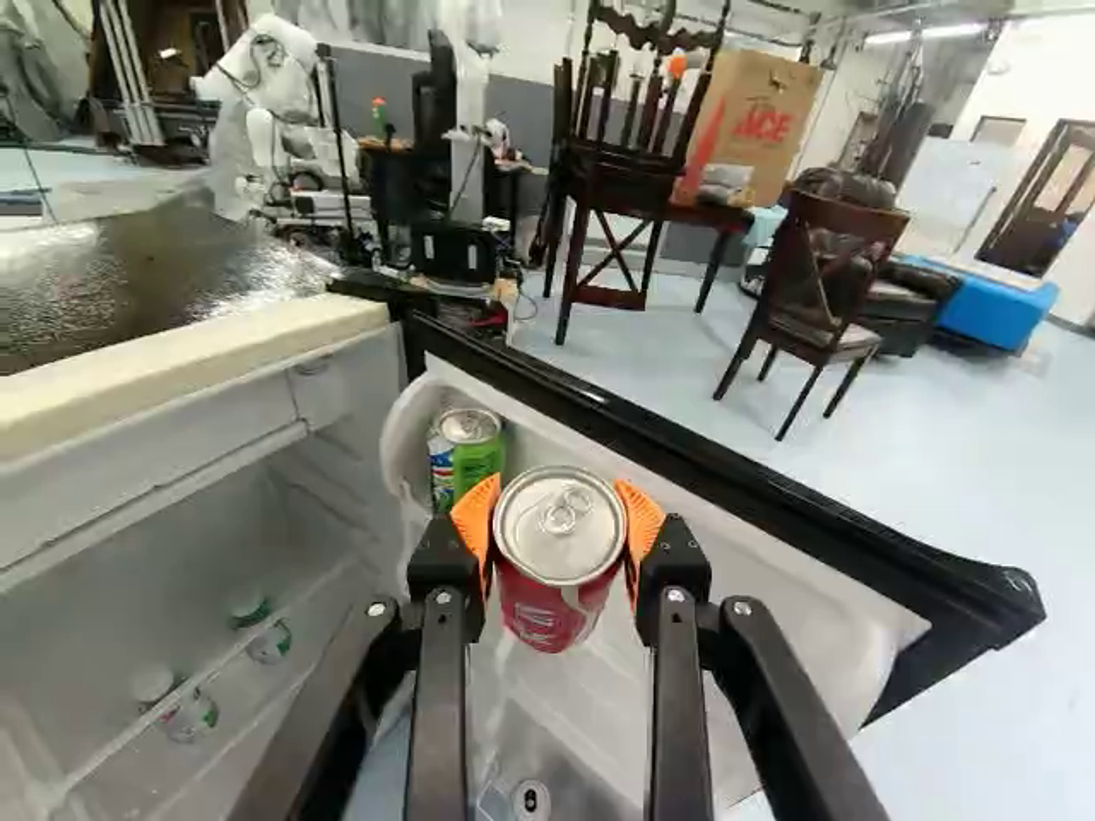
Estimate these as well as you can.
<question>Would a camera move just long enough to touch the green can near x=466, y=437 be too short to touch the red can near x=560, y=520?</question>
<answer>no</answer>
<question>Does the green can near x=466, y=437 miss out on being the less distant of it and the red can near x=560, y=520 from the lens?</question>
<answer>yes</answer>
